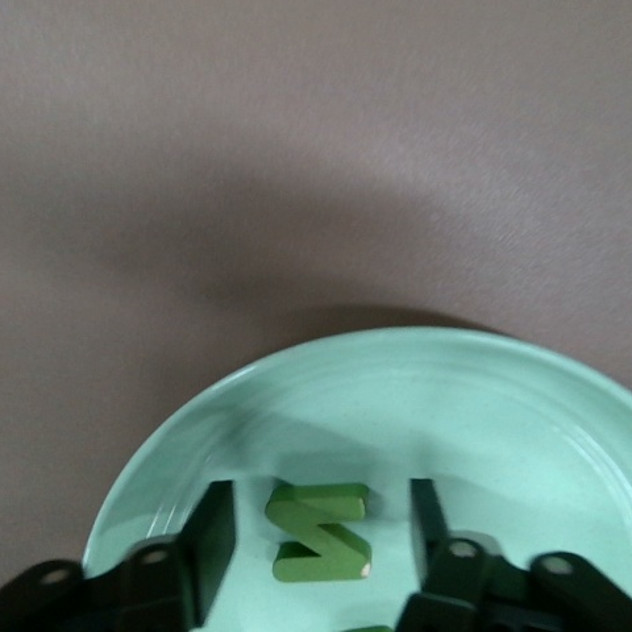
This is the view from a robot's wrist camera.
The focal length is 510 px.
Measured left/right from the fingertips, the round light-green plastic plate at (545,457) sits 7.0 cm right.
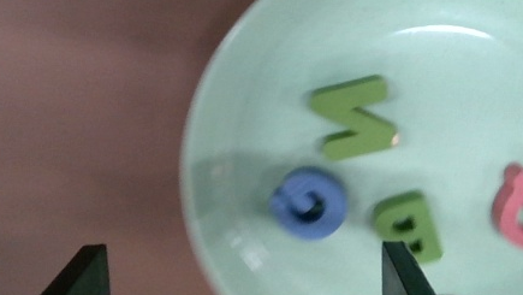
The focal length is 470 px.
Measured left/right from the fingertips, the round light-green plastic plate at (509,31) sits 10.2 cm right.
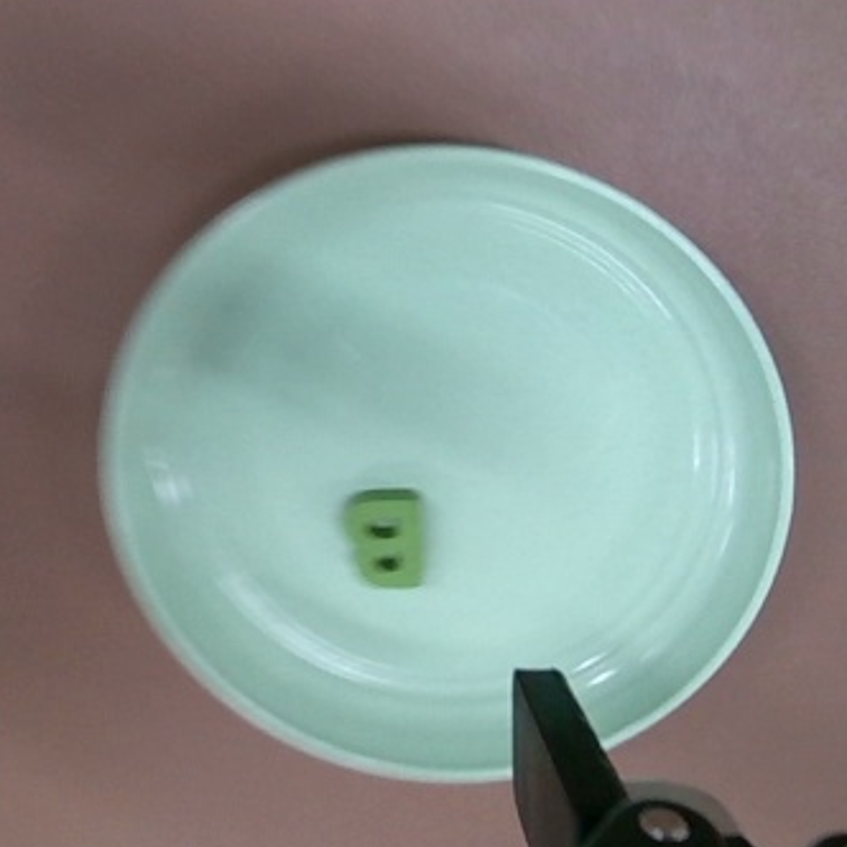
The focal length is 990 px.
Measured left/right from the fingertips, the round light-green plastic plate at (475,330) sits 6.1 cm right.
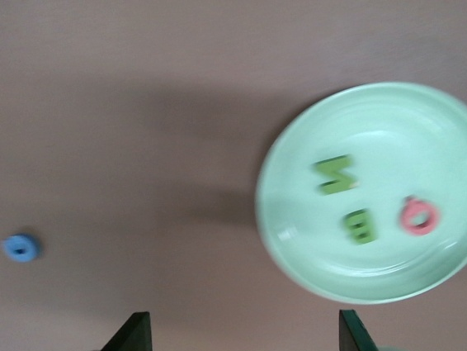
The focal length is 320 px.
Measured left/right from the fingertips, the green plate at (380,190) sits 11.5 cm right.
